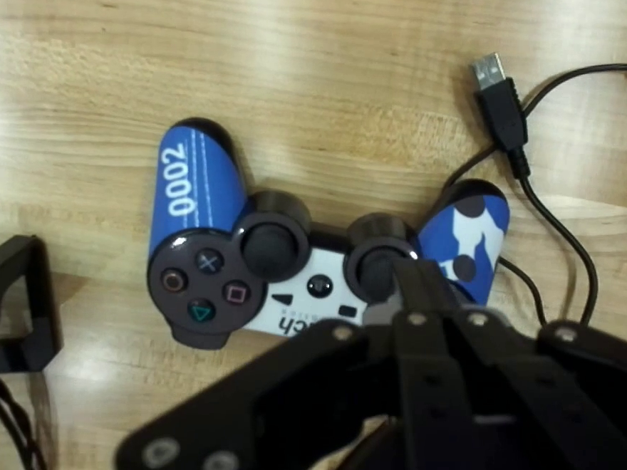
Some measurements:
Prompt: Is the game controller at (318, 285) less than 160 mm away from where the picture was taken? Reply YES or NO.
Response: NO

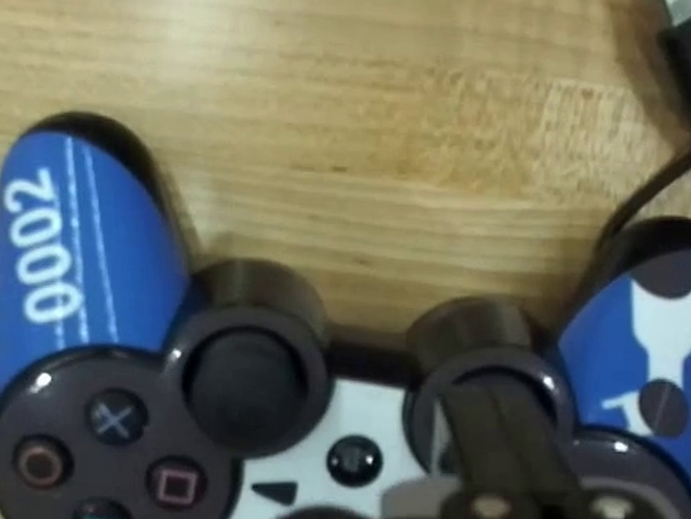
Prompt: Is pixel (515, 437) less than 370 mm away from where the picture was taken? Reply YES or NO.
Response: YES

